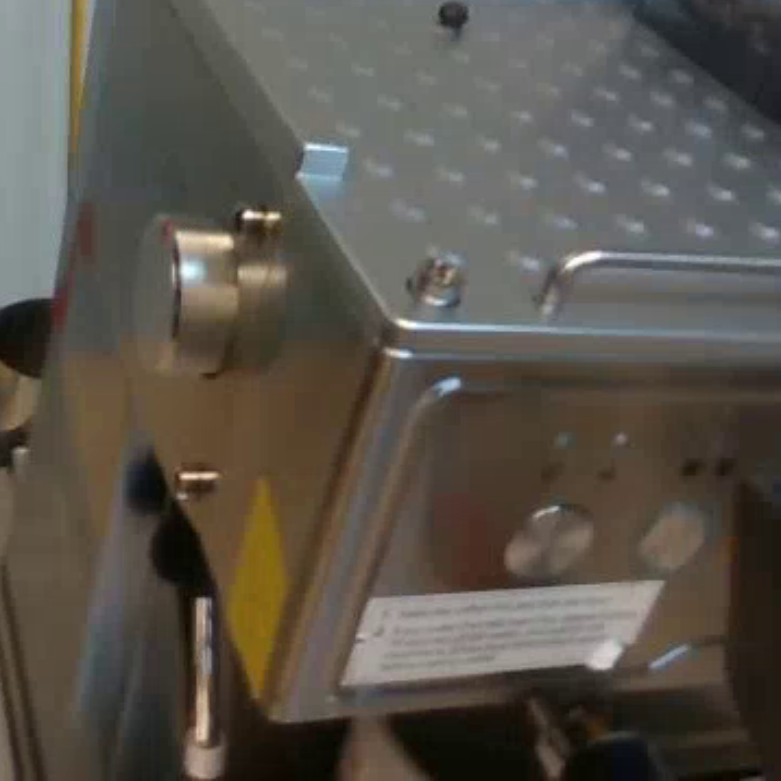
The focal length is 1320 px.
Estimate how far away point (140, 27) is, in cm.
38.7
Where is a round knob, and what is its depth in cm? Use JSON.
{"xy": [186, 278], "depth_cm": 29.8}
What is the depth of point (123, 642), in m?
0.413
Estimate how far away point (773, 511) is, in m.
0.110
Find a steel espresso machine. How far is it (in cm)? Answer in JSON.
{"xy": [491, 245], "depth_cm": 26.2}
